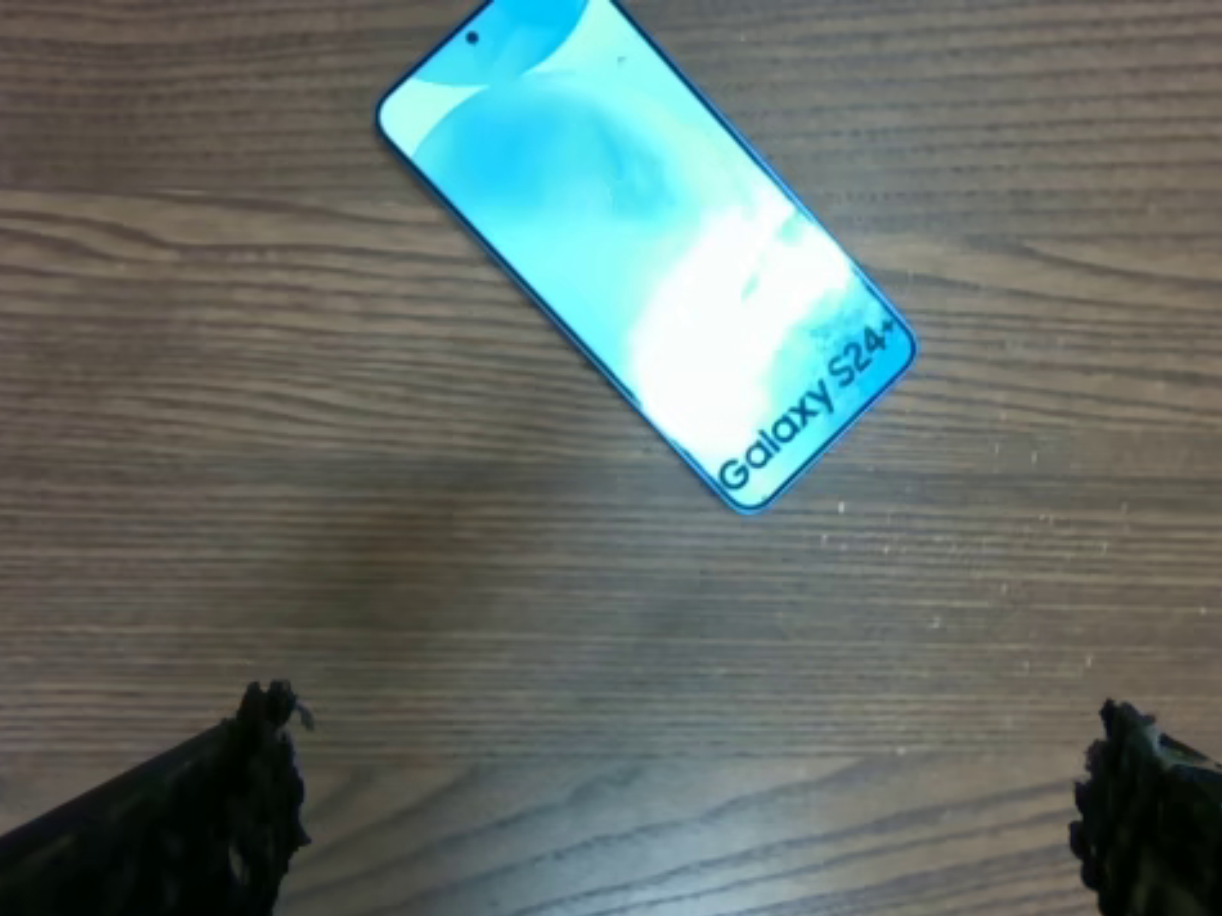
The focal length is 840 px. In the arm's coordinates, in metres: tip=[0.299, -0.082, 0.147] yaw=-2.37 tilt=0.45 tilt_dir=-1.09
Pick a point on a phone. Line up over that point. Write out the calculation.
Phone: pixel (639, 219)
Spot straight below the gripper: (627, 562)
Error right in the image ~ 0.001 m
Error up in the image ~ 0.099 m
Image right, in the arm's axes = (cos(yaw), sin(yaw)) = (cos(-2.37), sin(-2.37)) = (-0.717, -0.697)
Image up, in the arm's axes = (-sin(yaw), cos(yaw)) = (0.697, -0.717)
Move = error right * image right + error up * image up = 0.001 * (-0.717, -0.697) + 0.099 * (0.697, -0.717) = (0.068, -0.072) m
New position = tip + move = (0.299, -0.082) + (0.068, -0.072) = (0.367, -0.154) m
Distance to move = sqrt(0.068**2 + (-0.072)**2) = 0.099 m
Already lined up (within 0.02 m)? 0.099 >= 0.02, so no
